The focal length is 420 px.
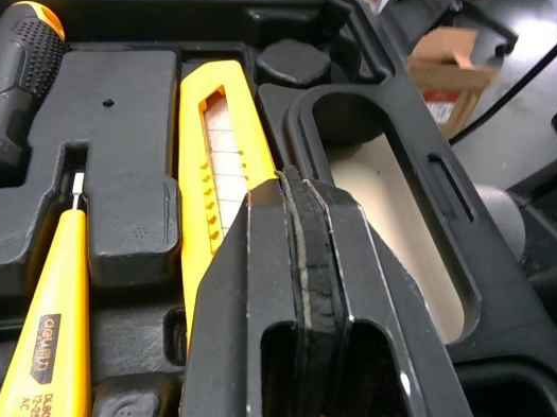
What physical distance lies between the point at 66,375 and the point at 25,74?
0.100 meters

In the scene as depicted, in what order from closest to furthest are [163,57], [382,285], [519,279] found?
[382,285] → [519,279] → [163,57]

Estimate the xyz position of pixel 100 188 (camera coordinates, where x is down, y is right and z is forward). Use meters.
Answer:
(-0.006, -0.049, 0.113)

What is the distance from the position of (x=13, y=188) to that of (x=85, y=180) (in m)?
0.018

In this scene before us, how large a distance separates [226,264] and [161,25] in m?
0.145

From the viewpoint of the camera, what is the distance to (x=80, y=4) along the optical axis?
6.38 inches

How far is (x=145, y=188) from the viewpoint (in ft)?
0.372

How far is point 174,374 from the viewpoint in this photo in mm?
94

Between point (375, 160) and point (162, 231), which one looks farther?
point (375, 160)

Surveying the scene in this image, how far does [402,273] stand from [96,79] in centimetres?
12.4

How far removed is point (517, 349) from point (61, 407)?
96 millimetres

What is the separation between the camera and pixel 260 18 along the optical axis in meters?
0.176

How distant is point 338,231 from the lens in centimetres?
6.7

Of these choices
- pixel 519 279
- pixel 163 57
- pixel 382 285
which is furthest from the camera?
pixel 163 57

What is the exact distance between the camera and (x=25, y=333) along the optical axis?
0.292ft

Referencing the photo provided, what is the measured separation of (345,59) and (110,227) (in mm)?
123

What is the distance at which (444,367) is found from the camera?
56 millimetres

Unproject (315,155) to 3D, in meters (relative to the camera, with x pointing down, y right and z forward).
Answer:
(-0.016, 0.011, 0.122)

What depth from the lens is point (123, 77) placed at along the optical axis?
142 millimetres

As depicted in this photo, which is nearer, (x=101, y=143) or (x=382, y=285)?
(x=382, y=285)

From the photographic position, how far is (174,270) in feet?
0.344

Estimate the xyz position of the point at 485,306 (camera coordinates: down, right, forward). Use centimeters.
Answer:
(2.3, 4.8, 9.7)
